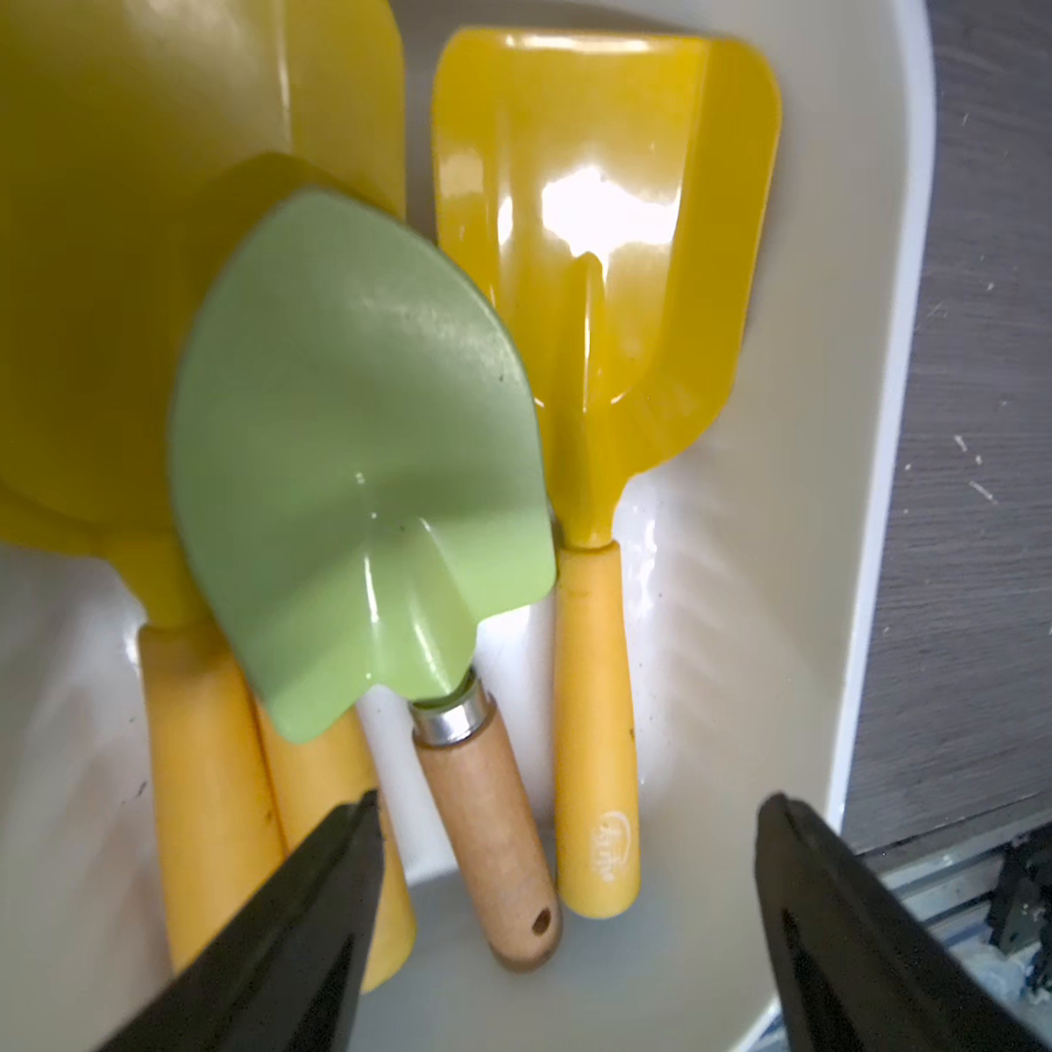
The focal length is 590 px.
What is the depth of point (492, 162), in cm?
11.1
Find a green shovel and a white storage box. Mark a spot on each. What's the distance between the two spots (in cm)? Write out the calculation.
Green shovel: pixel (356, 457), depth ≈ 10.8 cm
White storage box: pixel (876, 457), depth ≈ 10.9 cm
Offset in the image plane ≈ 9.6 cm
Depth offset = 10.9 − 10.8 = 0.1 cm
Distance = √(offset in the image plane² + depth offset²) = √(9.6² + 0.1²) = 9.6 cm
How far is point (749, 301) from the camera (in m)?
0.127
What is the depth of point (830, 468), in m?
0.118
